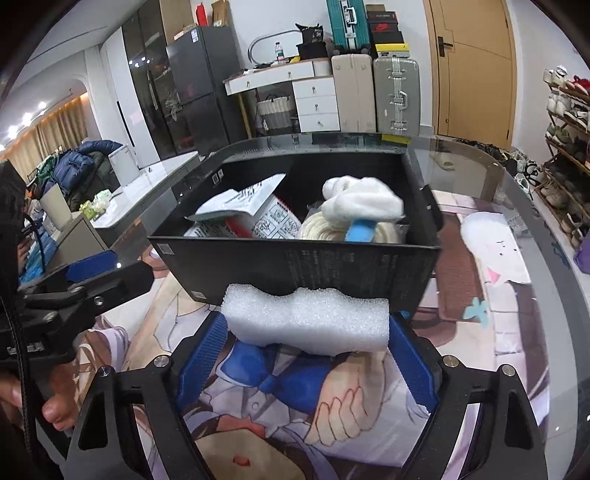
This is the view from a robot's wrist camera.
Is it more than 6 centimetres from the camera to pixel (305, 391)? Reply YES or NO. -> YES
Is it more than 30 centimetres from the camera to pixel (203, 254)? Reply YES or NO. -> NO
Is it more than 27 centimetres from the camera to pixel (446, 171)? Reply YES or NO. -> YES
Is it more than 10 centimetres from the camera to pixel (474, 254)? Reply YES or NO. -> YES
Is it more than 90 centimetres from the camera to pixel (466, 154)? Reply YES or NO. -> NO
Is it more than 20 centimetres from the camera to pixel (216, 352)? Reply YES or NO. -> NO
